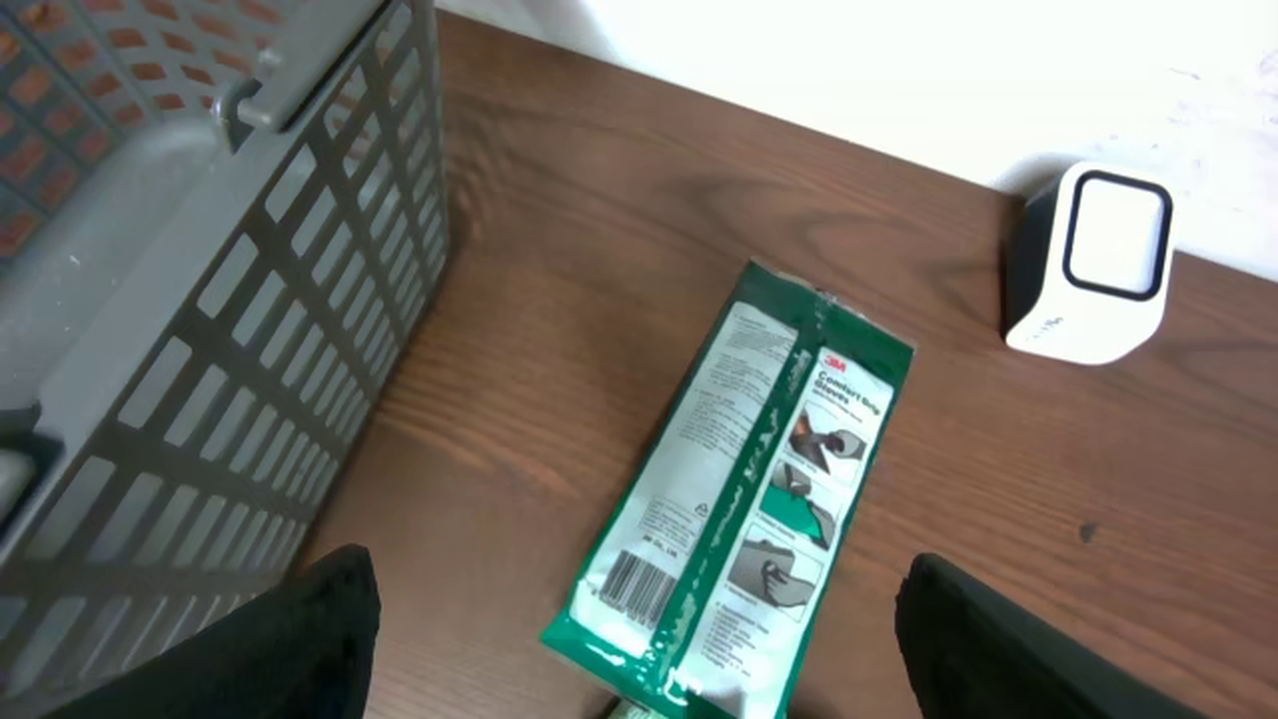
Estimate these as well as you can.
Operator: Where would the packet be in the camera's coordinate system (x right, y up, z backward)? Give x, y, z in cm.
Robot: [2.2, -14.7, -36.2]
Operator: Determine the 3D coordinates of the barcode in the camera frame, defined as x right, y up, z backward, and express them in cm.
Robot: [-0.4, -13.0, -36.6]
